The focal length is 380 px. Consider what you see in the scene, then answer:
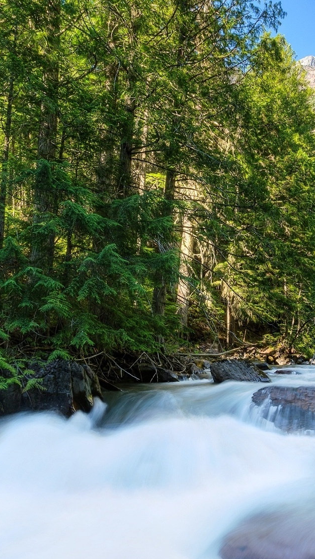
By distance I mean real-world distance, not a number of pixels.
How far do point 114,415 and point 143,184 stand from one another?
244 inches

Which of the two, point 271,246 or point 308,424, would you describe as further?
point 271,246

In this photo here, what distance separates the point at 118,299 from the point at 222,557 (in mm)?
4302

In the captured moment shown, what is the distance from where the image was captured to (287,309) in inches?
467

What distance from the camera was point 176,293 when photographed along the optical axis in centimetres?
976

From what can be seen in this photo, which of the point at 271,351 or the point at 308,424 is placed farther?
the point at 271,351

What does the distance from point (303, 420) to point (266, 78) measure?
1017cm

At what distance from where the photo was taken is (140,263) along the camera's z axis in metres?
5.90

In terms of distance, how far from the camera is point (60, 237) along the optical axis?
21.1ft

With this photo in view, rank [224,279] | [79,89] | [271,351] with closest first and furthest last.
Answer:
[79,89] < [224,279] < [271,351]

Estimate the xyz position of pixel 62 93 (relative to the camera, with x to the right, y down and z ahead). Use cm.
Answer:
(-157, -308, 638)

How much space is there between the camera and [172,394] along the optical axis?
21.4 ft

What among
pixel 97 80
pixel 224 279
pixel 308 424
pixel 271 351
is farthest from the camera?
pixel 271 351

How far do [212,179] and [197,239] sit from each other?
1304mm

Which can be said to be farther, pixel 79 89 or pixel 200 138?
pixel 200 138

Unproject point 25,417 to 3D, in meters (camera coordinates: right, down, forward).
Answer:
(-1.79, 1.87, 5.19)

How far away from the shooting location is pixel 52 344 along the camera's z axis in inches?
231

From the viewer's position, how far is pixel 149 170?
40.7ft

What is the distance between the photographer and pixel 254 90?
10.5 meters

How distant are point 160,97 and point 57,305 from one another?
4.27 meters

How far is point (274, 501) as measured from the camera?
12.2 ft

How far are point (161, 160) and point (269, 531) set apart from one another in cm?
685

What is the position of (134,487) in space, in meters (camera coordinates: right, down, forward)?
(-0.26, 2.32, 4.22)
